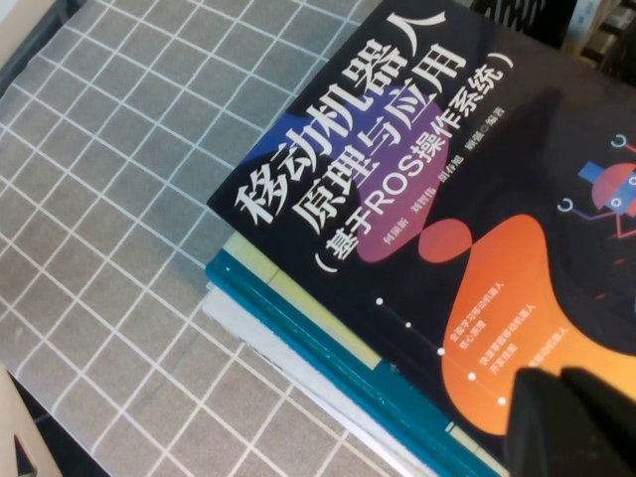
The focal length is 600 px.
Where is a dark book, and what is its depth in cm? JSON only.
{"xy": [442, 188], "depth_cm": 30.2}
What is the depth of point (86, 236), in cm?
49.2
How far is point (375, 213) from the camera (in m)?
0.309
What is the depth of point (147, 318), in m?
0.452
